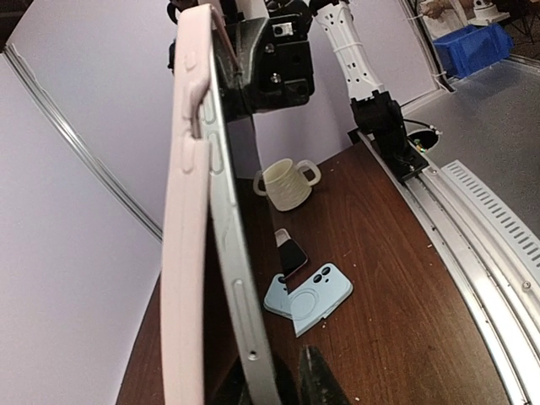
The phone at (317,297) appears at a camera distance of 0.407 metres.
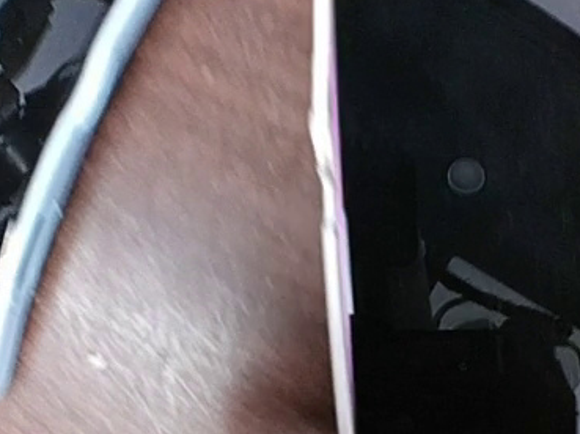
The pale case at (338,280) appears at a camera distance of 0.115 metres.
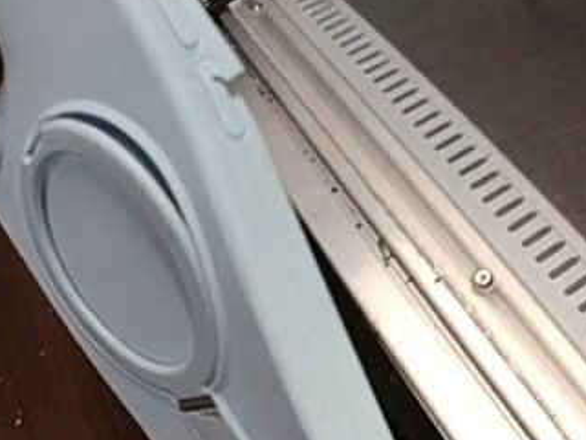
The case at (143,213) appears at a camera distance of 0.093 metres.
